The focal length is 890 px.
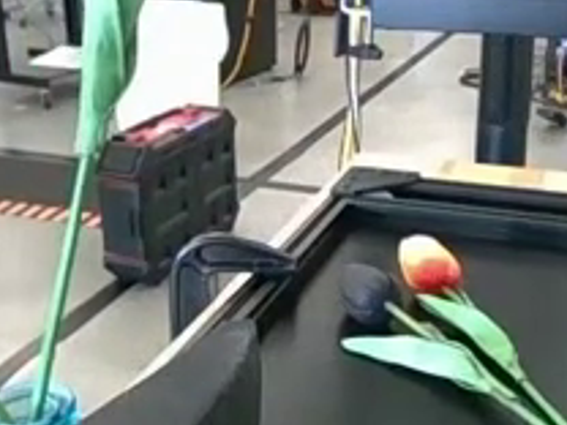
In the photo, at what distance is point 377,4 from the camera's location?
1013 mm

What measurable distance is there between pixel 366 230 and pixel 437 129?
3.10m

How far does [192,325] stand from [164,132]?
2.04 meters

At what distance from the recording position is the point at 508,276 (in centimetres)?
59.2

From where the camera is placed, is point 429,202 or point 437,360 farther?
point 429,202

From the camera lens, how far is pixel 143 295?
248.2cm

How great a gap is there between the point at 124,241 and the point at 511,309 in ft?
6.64

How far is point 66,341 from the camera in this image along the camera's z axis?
225.7 cm

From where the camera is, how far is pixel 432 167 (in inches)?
30.10

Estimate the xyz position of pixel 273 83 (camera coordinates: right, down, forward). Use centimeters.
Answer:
(-4.1, -67.7, 463.9)

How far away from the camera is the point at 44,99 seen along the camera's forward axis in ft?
14.53

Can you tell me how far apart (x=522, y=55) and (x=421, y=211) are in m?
1.73

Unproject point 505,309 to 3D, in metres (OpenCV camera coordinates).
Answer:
(0.140, 0.061, 0.547)

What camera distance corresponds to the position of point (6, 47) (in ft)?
14.82

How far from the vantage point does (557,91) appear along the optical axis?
3617 millimetres

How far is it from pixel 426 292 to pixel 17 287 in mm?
2181

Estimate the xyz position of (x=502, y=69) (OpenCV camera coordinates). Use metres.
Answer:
(0.581, -0.377, 2.291)

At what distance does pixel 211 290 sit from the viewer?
0.58 m

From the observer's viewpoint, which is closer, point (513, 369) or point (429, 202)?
point (513, 369)

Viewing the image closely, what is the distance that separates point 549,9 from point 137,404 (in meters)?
0.93
